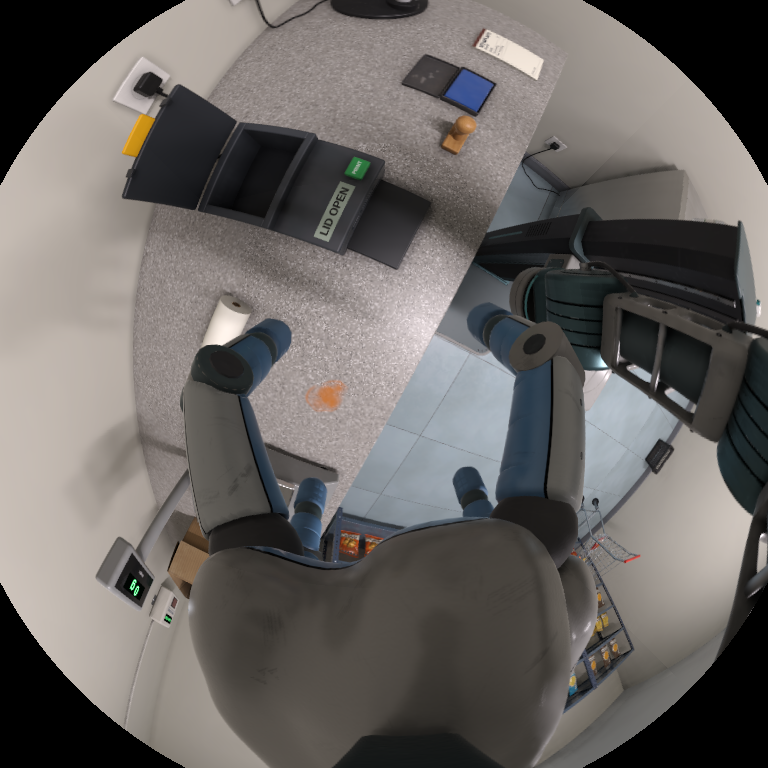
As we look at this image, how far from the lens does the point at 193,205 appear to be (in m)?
0.233

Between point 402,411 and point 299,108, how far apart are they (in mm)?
1476

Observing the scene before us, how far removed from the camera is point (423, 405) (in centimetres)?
154.2

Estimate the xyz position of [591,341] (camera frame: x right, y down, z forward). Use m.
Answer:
(0.228, -0.047, 0.220)

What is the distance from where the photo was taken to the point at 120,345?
1.179 feet

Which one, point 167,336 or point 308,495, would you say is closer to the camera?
point 308,495

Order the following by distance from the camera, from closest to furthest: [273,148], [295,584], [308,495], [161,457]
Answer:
[295,584] < [308,495] < [273,148] < [161,457]

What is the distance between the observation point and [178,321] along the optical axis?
0.393 metres

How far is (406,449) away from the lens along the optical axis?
168.1 centimetres

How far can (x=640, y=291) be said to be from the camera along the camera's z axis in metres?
0.287

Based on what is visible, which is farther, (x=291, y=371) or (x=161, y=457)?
(x=161, y=457)

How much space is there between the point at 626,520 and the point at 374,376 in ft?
14.123

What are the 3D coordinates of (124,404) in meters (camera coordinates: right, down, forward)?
(-0.651, 0.051, 0.420)

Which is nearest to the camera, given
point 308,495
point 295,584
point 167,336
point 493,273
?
point 295,584

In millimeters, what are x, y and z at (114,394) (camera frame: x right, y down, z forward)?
(-629, 25, 374)

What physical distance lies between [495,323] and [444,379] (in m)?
1.405

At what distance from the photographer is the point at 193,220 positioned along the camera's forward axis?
0.316 metres

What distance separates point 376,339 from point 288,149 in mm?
357

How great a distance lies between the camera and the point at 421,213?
0.329m

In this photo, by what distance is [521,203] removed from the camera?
3.424 ft

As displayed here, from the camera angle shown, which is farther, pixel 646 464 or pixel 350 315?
pixel 646 464

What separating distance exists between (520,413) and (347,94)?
1.755 ft

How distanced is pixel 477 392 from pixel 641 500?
343.2 cm
